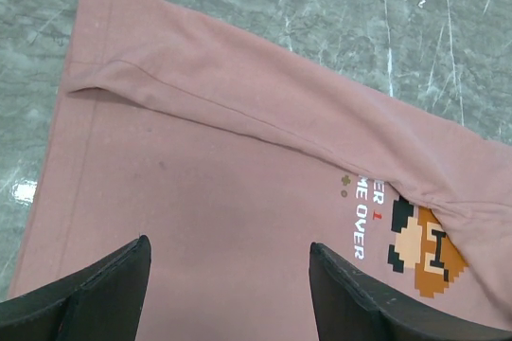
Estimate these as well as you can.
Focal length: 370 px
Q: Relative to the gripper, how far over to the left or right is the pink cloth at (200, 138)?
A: left 3.6 cm
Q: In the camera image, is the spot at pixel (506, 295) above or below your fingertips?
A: below
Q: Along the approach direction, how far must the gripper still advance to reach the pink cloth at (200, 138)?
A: 17.5 cm
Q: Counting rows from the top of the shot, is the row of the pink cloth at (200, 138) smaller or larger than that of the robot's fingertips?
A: smaller
